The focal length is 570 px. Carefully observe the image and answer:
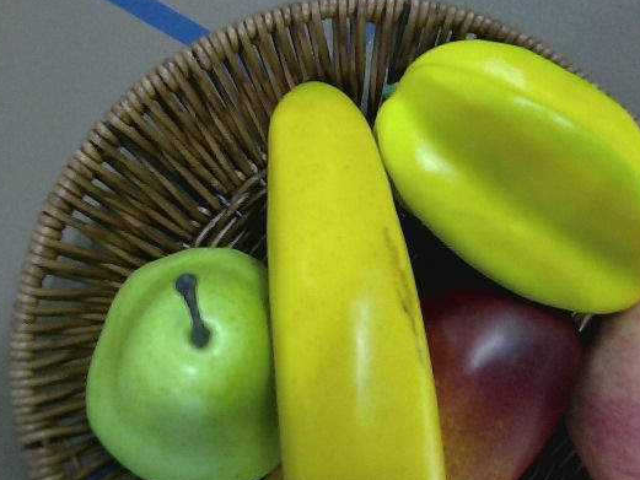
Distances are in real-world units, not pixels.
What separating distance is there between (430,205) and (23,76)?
170mm

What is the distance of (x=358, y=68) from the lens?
207 millimetres

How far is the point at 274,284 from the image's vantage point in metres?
0.15

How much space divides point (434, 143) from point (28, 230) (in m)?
0.16

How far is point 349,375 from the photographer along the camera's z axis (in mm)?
124

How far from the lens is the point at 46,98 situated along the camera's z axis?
22.3 centimetres

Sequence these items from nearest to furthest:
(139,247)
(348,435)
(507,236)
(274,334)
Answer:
1. (348,435)
2. (274,334)
3. (507,236)
4. (139,247)

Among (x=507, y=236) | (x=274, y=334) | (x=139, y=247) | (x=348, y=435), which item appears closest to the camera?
(x=348, y=435)

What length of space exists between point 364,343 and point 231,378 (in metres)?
0.04

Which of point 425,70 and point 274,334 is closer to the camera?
point 274,334

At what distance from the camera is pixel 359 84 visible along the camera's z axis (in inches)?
8.34

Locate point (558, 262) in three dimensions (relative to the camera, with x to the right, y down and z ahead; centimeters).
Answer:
(7.0, 0.6, 16.6)

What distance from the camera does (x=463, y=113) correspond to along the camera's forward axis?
16.0cm

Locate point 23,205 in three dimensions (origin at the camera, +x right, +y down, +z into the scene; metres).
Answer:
(-0.116, -0.014, 0.222)

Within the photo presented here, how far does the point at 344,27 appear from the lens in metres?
0.20

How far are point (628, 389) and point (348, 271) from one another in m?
0.09

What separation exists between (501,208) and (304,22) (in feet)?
0.31

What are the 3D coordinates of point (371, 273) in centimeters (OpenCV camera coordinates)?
(1.2, 0.8, 13.5)

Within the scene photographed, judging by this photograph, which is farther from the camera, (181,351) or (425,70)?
(425,70)

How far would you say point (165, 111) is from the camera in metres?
0.20

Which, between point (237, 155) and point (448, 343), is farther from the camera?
point (237, 155)

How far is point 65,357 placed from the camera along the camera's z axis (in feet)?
0.64

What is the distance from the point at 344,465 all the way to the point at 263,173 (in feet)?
0.42
